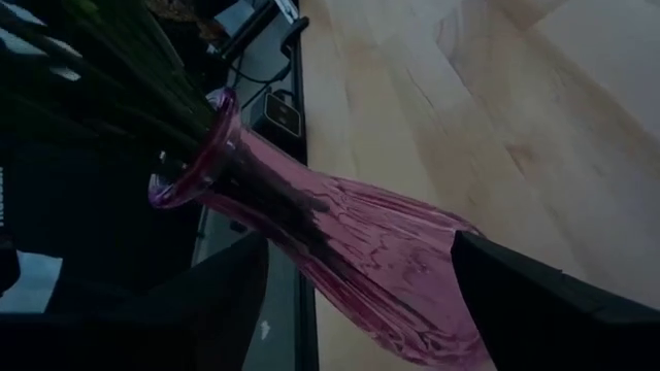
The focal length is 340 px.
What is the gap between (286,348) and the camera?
0.742 ft

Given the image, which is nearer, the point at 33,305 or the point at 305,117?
the point at 305,117

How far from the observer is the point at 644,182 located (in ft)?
0.454

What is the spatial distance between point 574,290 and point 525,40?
202mm

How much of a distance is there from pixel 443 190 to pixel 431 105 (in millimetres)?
75

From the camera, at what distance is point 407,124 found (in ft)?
0.834

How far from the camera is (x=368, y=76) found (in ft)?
1.059

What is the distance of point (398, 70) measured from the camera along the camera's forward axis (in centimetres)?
29.4

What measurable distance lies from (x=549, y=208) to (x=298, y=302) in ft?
0.545

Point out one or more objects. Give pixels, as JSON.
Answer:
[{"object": "pink vase", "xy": [340, 253]}]

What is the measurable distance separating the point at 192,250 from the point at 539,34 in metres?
2.239

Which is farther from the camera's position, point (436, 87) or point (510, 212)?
point (436, 87)

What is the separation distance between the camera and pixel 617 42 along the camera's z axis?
174 millimetres

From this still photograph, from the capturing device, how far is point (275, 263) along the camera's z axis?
0.278m

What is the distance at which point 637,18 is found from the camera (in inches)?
6.81

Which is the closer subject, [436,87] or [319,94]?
[436,87]

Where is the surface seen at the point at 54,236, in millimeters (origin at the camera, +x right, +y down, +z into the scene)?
(-1330, 236, 1581)

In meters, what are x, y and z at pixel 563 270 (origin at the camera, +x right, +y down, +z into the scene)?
(0.100, 0.036, 0.143)
